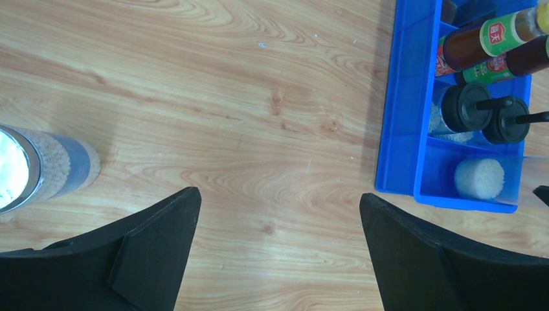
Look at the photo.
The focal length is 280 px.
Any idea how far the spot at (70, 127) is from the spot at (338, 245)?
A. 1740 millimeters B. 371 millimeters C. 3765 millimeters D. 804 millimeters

B

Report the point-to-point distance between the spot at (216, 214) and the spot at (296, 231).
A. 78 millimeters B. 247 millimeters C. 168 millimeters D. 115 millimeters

D

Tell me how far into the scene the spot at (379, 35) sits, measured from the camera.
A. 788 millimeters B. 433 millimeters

B

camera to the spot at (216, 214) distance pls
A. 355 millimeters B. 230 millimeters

A

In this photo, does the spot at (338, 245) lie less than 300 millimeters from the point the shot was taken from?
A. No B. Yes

A

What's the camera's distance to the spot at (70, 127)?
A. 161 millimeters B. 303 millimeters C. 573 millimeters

B

